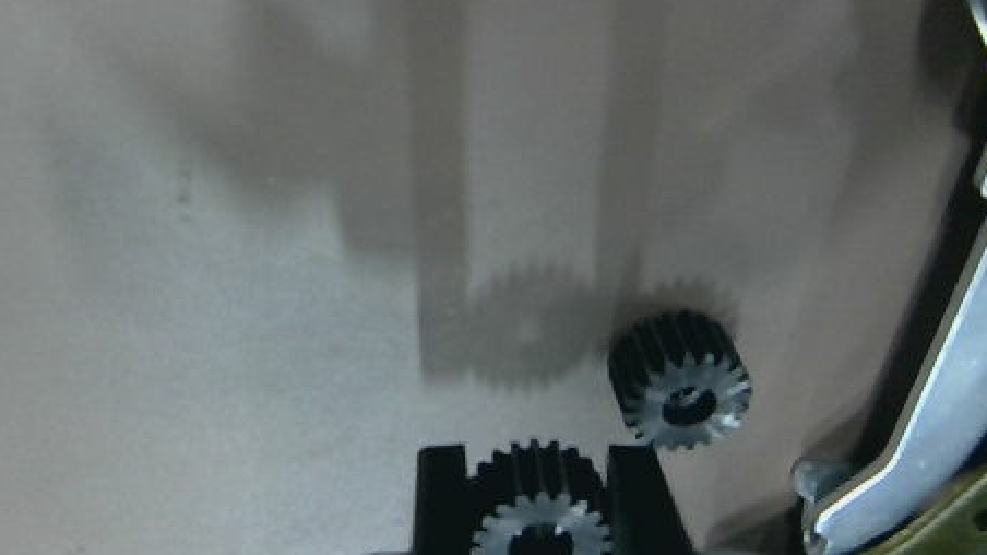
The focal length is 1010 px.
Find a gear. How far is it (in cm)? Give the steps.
Position in the image: (682, 383)
Opposite edges: (648, 321), (709, 443)
Size in pixels = sqrt((709 - 648)^2 + (443 - 321)^2) = 136 px
True size: about 2.3 cm
Depth = focal length * true size / size in pixels = 1010 * 2.3 / 136 = 17.1 cm
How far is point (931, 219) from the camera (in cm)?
16.5
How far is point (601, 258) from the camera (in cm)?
16.2
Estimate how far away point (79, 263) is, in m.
0.152
